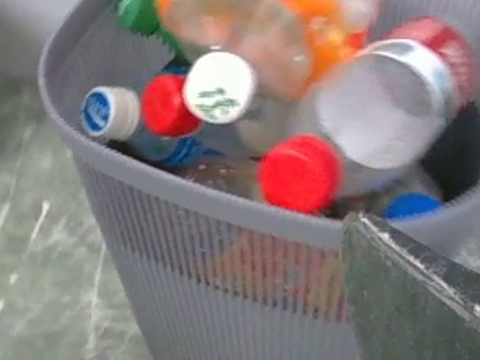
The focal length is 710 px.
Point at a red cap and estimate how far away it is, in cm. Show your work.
Position in the image: (301, 168)
Endpoints: (259, 174), (340, 174)
Size in the image = 340 - 259 = 81 px
Actual size: about 3.4 cm
Distance from the camera = focal length * actual size / size in the image = 710 * 3.4 / 81 = 29.8 cm
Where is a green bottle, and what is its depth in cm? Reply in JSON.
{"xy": [139, 20], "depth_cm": 41.7}
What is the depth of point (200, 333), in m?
0.456
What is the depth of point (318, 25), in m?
0.365
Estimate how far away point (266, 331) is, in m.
0.406
